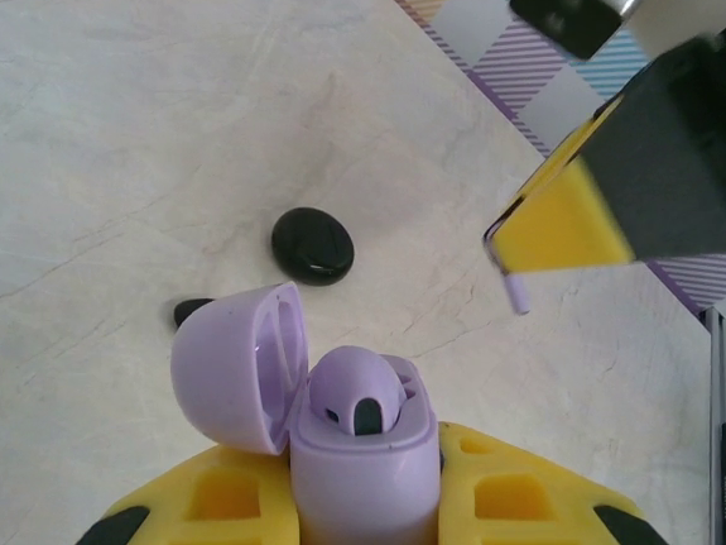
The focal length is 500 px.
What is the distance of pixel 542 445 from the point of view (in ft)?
1.02

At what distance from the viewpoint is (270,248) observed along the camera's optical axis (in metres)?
0.28

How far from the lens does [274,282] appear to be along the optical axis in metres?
0.27

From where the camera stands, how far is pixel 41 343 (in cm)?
19.2

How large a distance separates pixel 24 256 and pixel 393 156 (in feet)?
0.90

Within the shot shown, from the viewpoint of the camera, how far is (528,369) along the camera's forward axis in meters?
0.35

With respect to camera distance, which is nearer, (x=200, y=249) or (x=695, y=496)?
(x=200, y=249)

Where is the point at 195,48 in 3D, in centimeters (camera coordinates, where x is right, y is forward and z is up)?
(-11.8, 34.4, 15.7)

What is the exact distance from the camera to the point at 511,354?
0.35 meters

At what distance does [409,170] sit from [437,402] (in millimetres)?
202

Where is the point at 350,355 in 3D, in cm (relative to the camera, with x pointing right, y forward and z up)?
(-0.2, 6.7, -1.1)

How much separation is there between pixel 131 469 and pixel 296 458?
0.15 meters

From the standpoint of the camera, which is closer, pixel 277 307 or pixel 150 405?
pixel 277 307

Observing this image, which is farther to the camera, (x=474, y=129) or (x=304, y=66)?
(x=474, y=129)

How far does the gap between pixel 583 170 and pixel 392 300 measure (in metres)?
0.18

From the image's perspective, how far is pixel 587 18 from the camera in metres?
0.18

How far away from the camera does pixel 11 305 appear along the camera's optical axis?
193 millimetres

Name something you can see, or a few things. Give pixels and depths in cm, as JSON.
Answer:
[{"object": "lavender charging case", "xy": [355, 511], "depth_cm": 5.8}]
